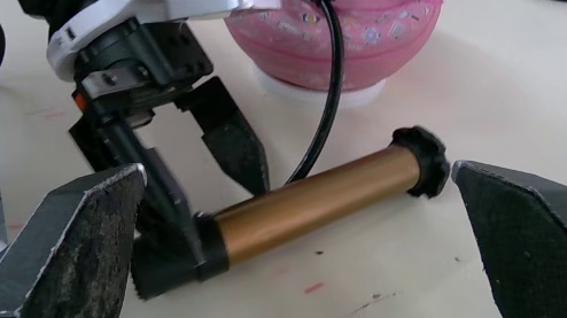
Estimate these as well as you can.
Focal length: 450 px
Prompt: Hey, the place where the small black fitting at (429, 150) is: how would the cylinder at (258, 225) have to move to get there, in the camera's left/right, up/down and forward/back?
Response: right: 0.102 m, up: 0.038 m, forward: 0.037 m

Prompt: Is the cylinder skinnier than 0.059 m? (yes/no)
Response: yes

